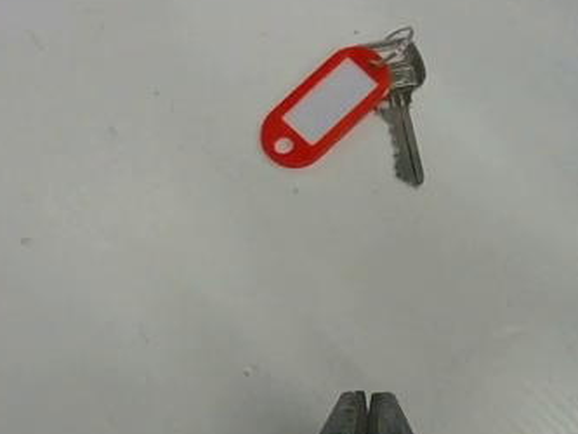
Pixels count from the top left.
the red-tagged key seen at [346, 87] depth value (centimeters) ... 21.5
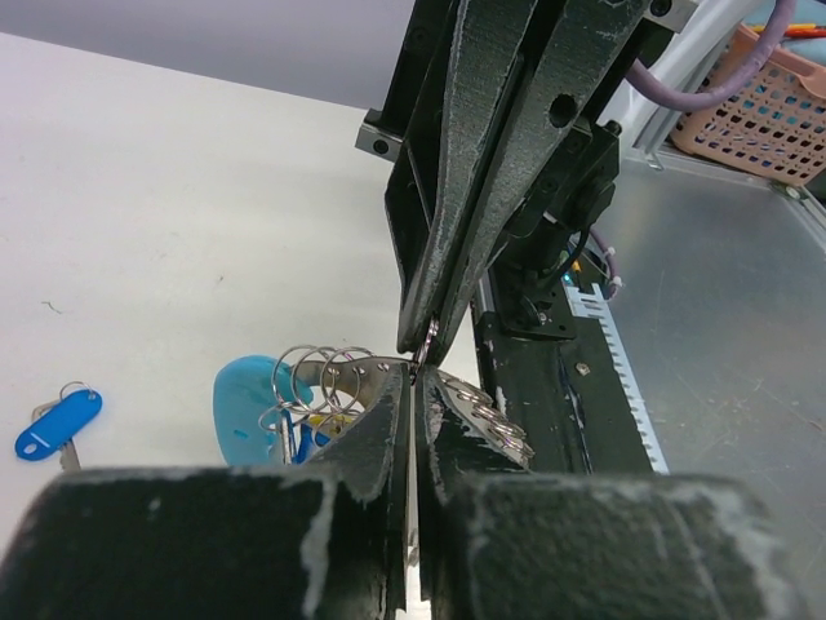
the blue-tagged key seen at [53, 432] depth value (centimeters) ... 28.2
